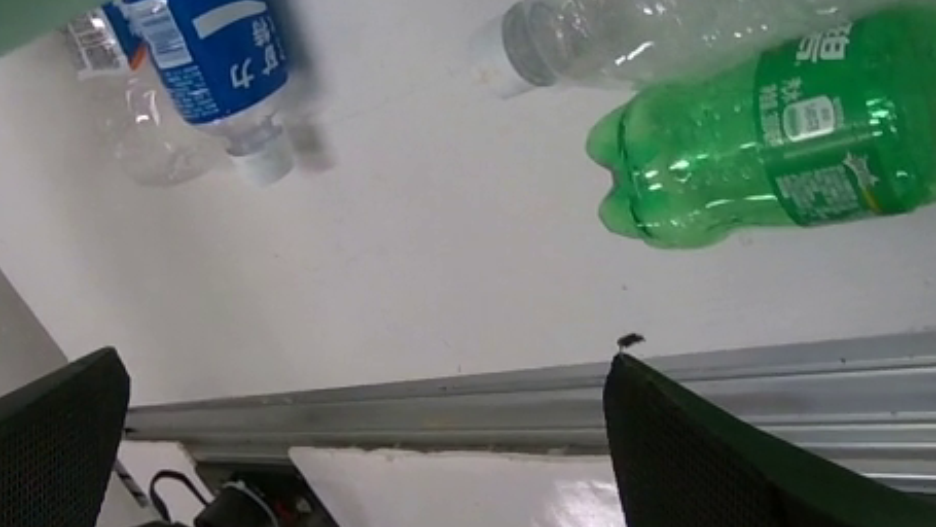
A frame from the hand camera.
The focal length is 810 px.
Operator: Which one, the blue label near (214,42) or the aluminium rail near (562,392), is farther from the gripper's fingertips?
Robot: aluminium rail
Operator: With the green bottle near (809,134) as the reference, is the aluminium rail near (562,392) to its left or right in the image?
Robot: left
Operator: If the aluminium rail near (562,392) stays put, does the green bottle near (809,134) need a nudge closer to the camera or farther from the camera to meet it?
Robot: farther
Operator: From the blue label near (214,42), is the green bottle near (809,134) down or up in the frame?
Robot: down
